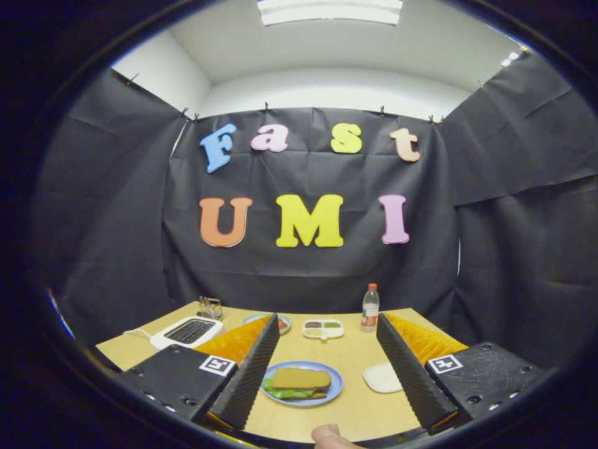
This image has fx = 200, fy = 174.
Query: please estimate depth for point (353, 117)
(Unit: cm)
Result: 110.8 centimeters
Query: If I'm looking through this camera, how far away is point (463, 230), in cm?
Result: 84.1 centimeters
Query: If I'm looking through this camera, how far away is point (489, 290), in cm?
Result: 57.5 centimeters
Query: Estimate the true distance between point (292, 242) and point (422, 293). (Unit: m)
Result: 0.809 meters
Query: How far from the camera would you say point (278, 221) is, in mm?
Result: 1076 millimeters
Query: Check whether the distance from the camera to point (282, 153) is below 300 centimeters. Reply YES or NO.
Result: YES
